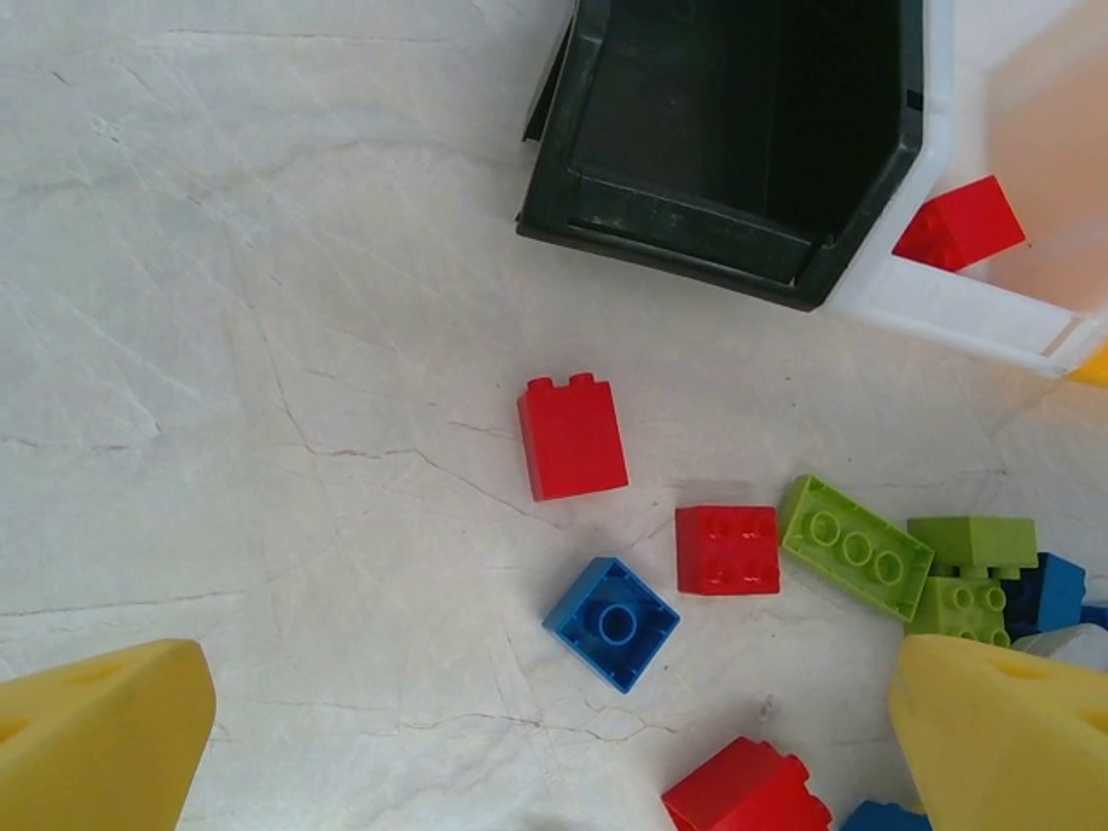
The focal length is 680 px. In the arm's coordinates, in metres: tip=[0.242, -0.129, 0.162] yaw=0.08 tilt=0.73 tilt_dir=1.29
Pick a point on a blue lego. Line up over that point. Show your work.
Blue lego: at (1048, 592)
Going straight down, the gripper lands at: (418, 615)
Error right in the image ≈ 0.236 m
Error up in the image ≈ 0.003 m
Image right, in the arm's axes = (cos(yaw), sin(yaw)) = (cos(0.08), sin(0.08)) = (0.997, 0.080)
Image up, in the arm's axes = (-sin(yaw), cos(yaw)) = (-0.080, 0.997)
Move = error right × image right + error up × image up = 0.236 × (0.997, 0.080) + 0.003 × (-0.080, 0.997) = (0.235, 0.022) m
Goal = tip + move = (0.242, -0.129) + (0.235, 0.022) = (0.477, -0.107) m
Length of the move = √(0.235² + 0.022²) = 0.236 m
Lined up to begin with (within 0.02 m)? 0.236 ≥ 0.02, so no
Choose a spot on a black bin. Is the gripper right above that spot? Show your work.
Black bin: at (729, 139)
Going straight down, the gripper lands at: (418, 615)
Error right in the image ≈ 0.126 m
Error up in the image ≈ 0.197 m
Image right, in the arm's axes = (cos(yaw), sin(yaw)) = (cos(0.08), sin(0.08)) = (0.997, 0.080)
Image up, in the arm's axes = (-sin(yaw), cos(yaw)) = (-0.080, 0.997)
Move = error right × image right + error up × image up = 0.126 × (0.997, 0.080) + 0.197 × (-0.080, 0.997) = (0.110, 0.206) m
Goal = tip + move = (0.242, -0.129) + (0.110, 0.206) = (0.352, 0.077) m
Length of the move = √(0.110² + 0.206²) = 0.234 m
Lined up (within 0.02 m)? 0.234 ≥ 0.02, so no
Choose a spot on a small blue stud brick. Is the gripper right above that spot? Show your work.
Small blue stud brick: at (610, 618)
Going straight down, the gripper lands at: (418, 615)
Error right in the image ≈ 0.062 m
Error up in the image ≈ -0.002 m
Image right, in the arm's axes = (cos(yaw), sin(yaw)) = (cos(0.08), sin(0.08)) = (0.997, 0.080)
Image up, in the arm's axes = (-sin(yaw), cos(yaw)) = (-0.080, 0.997)
Move = error right × image right + error up × image up = 0.062 × (0.997, 0.080) + (-0.002) × (-0.080, 0.997) = (0.062, 0.003) m
Goal = tip + move = (0.242, -0.129) + (0.062, 0.003) = (0.304, -0.126) m
Length of the move = √(0.062² + 0.003²) = 0.062 m
Lined up (within 0.02 m)? 0.062 ≥ 0.02, so no
